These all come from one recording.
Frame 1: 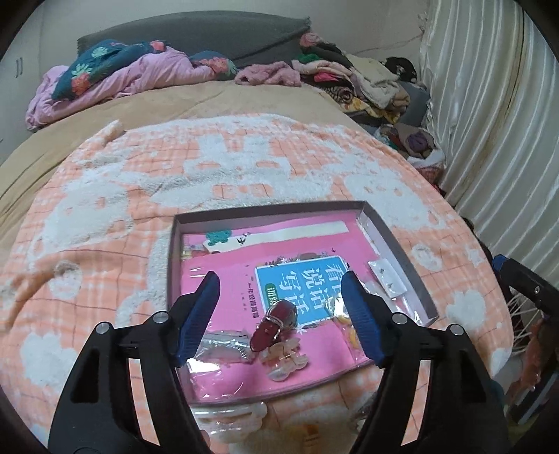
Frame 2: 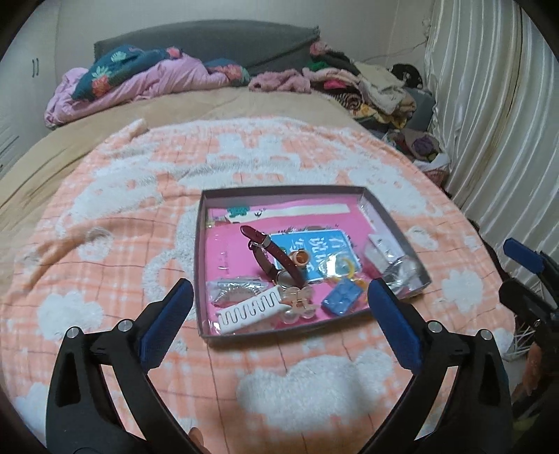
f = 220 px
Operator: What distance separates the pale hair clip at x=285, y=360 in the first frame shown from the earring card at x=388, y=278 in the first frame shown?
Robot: It's about 18 cm.
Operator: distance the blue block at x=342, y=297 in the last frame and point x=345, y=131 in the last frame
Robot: Somewhere around 68 cm.
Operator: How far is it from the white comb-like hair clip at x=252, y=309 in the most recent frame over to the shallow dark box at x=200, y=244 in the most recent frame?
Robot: Close to 12 cm.
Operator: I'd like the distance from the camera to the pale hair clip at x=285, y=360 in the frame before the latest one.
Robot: Approximately 17 cm.
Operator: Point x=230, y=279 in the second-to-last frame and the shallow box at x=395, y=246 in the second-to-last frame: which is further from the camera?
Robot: That would be the shallow box at x=395, y=246 in the second-to-last frame.
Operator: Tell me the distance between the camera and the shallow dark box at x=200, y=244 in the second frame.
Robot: Depth: 26 cm.
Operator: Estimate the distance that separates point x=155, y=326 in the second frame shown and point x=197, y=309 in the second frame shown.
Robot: Close to 13 cm.
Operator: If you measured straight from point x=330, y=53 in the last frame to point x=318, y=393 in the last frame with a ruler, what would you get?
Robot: Looks like 215 cm.
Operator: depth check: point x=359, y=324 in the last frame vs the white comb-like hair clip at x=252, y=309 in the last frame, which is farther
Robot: Point x=359, y=324 in the last frame, by depth.
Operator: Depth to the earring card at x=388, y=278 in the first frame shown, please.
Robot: About 26 cm.
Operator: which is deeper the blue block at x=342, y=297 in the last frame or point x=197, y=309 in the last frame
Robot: The blue block at x=342, y=297 in the last frame, I'd say.
